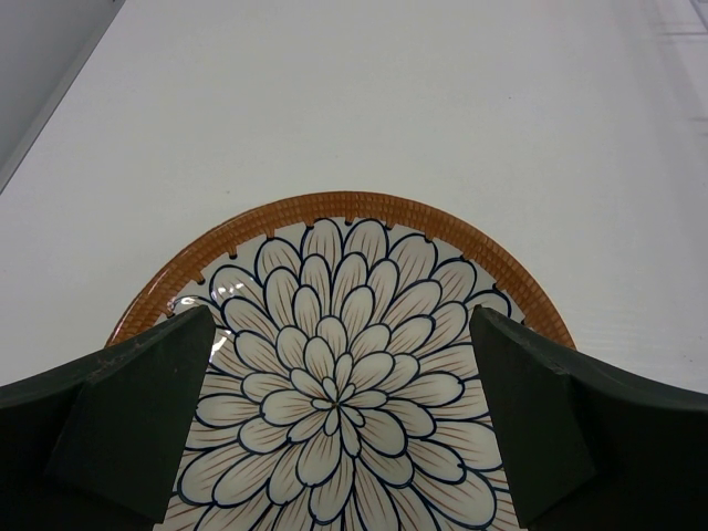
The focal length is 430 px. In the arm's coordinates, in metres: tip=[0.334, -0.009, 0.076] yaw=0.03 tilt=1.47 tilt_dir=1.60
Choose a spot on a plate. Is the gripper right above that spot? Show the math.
Plate: pixel (343, 415)
Spot straight below the gripper: (350, 383)
Error right in the image ≈ -0.003 m
Error up in the image ≈ -0.014 m
Image right, in the arm's axes = (cos(yaw), sin(yaw)) = (cos(0.03), sin(0.03)) = (1.000, 0.030)
Image up, in the arm's axes = (-sin(yaw), cos(yaw)) = (-0.030, 1.000)
Move = error right × image right + error up × image up = -0.003 × (1.000, 0.030) + (-0.014) × (-0.030, 1.000) = (-0.003, -0.014) m
Goal = tip + move = (0.334, -0.009) + (-0.003, -0.014) = (0.331, -0.023) m
Distance to move = √((-0.003)² + (-0.014)²) = 0.014 m
Lined up (within 0.02 m)? 0.014 < 0.02, so yes
